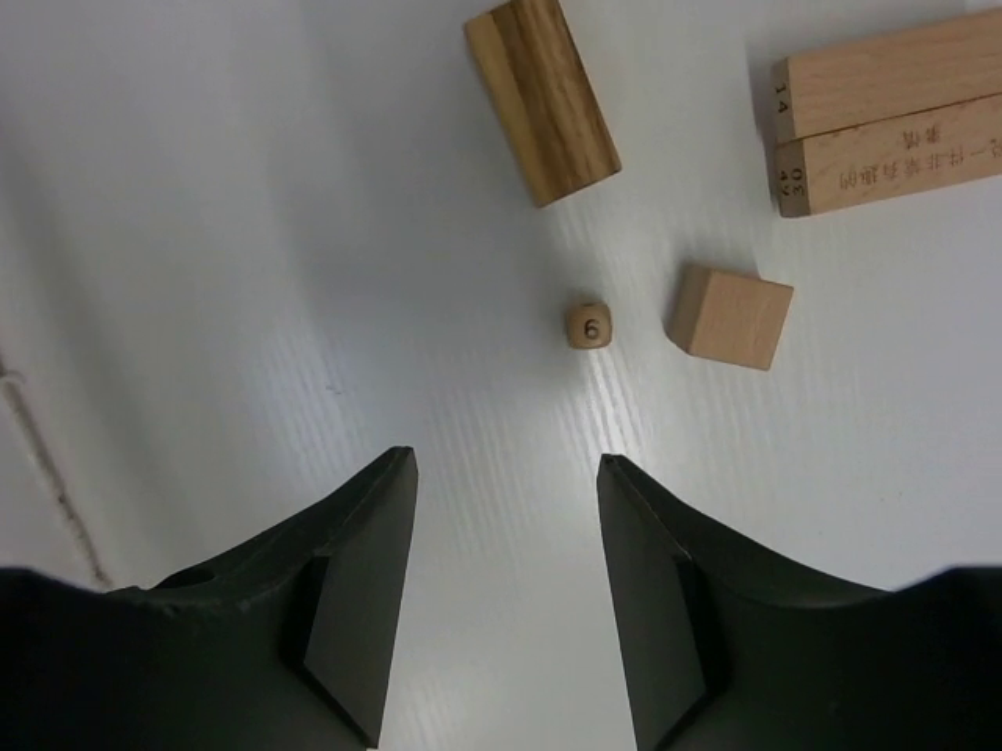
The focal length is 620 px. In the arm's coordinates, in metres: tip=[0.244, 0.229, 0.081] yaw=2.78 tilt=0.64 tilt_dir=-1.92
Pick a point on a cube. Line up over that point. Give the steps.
Cube: at (733, 315)
Spot straight below the gripper: (503, 386)
Gap right in the image ≈ 0.077 m
Gap up in the image ≈ 0.031 m
Image right, in the arm's axes = (cos(yaw), sin(yaw)) = (cos(2.78), sin(2.78)) = (-0.935, 0.354)
Image up, in the arm's axes = (-sin(yaw), cos(yaw)) = (-0.354, -0.935)
Move = gap right × image right + gap up × image up = 0.077 × (-0.935, 0.354) + 0.031 × (-0.354, -0.935) = (-0.083, -0.002) m
New position = tip + move = (0.244, 0.229) + (-0.083, -0.002) = (0.161, 0.227) m
Distance to move = √((-0.083)² + (-0.002)²) = 0.083 m
Lined up already (within 0.02 m)? 0.083 ≥ 0.02, so no
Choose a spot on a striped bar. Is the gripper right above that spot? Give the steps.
Striped bar: at (539, 96)
Spot straight below the gripper: (503, 386)
Gap right in the image ≈ 0.012 m
Gap up in the image ≈ 0.100 m
Image right, in the arm's axes = (cos(yaw), sin(yaw)) = (cos(2.78), sin(2.78)) = (-0.935, 0.354)
Image up, in the arm's axes = (-sin(yaw), cos(yaw)) = (-0.354, -0.935)
Move = gap right × image right + gap up × image up = 0.012 × (-0.935, 0.354) + 0.100 × (-0.354, -0.935) = (-0.047, -0.089) m
New position = tip + move = (0.244, 0.229) + (-0.047, -0.089) = (0.197, 0.140) m
Distance to move = √((-0.047)² + (-0.089)²) = 0.101 m
Lined up (within 0.02 m)? 0.101 ≥ 0.02, so no
